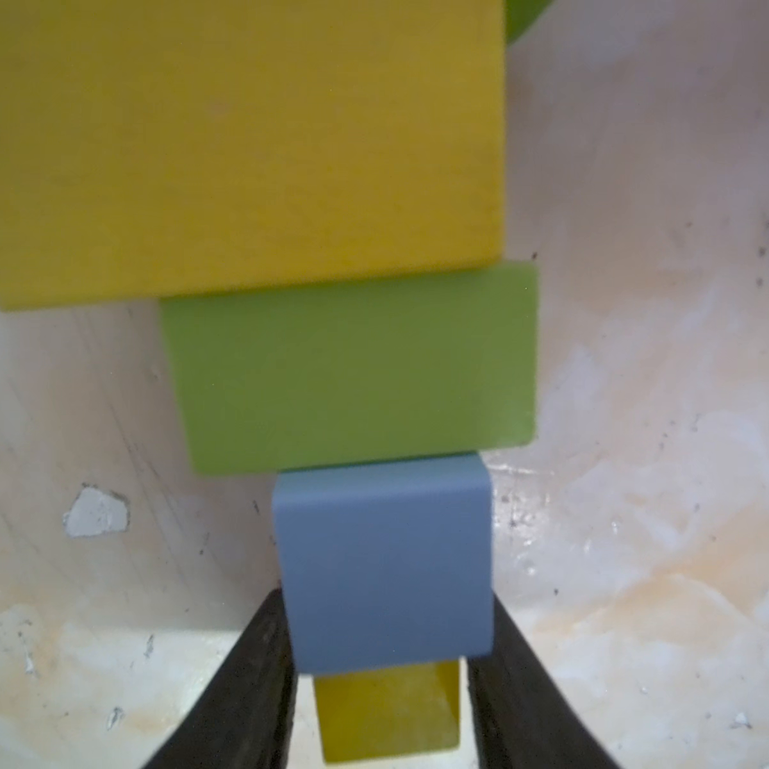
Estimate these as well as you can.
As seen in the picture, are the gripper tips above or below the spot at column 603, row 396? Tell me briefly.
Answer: In the picture, the gripper tips are below the spot at column 603, row 396.
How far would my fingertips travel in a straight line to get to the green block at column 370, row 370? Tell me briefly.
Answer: It's 2.5 inches.
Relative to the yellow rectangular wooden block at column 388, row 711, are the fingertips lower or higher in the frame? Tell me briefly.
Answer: In the frame, the fingertips appear higher than the yellow rectangular wooden block at column 388, row 711.
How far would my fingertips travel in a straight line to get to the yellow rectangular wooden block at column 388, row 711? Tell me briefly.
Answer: It's 0.8 inches.
